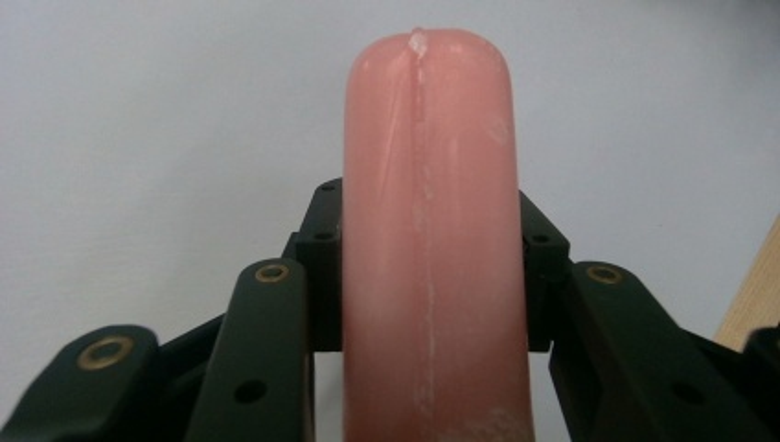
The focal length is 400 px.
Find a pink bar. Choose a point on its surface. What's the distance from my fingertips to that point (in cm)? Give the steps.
Where the fingertips would meet: pixel (407, 203), depth ≈ 10.8 cm
Pink bar: pixel (435, 297), depth ≈ 6.8 cm
Ahead = object depth - fingertip depth = 6.8 - 10.8 = -4.0 cm
Right of the fingertips ≈ 0.3 cm
Down from the fingertips ≈ 1.8 cm
Distance = √(ahead² + right² + down²) = √((-4.0)² + 0.3² + 1.8²) = 4.4 cm
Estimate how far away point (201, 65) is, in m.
0.16
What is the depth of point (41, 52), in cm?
15.6
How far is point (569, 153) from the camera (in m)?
0.16
